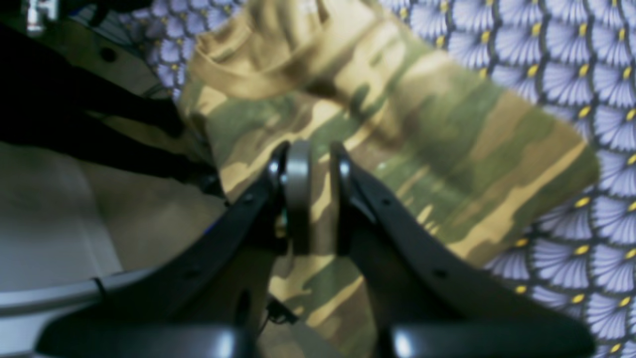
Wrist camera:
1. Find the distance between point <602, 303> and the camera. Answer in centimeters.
14.5 centimeters
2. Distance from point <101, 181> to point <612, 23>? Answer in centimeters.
176.7 centimeters
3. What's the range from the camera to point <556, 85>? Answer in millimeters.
167 millimeters
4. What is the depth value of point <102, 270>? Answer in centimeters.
118.3 centimeters
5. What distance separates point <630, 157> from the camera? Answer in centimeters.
15.0 centimeters
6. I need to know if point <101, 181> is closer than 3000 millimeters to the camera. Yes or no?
Yes
